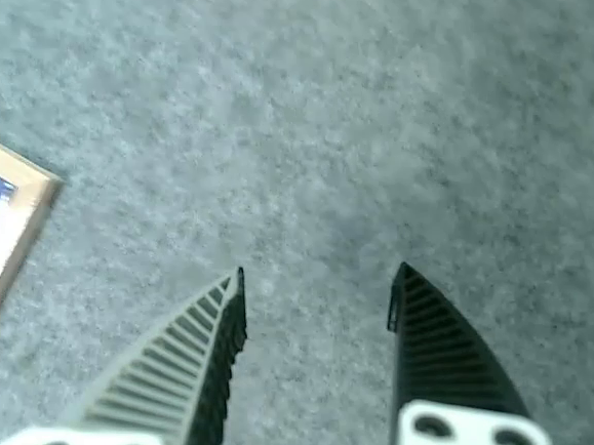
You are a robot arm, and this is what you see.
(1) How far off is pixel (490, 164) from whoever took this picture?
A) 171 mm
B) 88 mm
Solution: A
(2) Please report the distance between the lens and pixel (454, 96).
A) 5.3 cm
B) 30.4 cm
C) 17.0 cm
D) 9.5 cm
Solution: C
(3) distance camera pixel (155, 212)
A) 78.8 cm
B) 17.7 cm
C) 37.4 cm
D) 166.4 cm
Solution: B
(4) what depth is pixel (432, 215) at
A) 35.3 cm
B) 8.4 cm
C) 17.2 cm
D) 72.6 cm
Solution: C
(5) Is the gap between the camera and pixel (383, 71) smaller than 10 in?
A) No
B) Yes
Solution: B
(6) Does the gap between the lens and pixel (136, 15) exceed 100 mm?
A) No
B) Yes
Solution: B
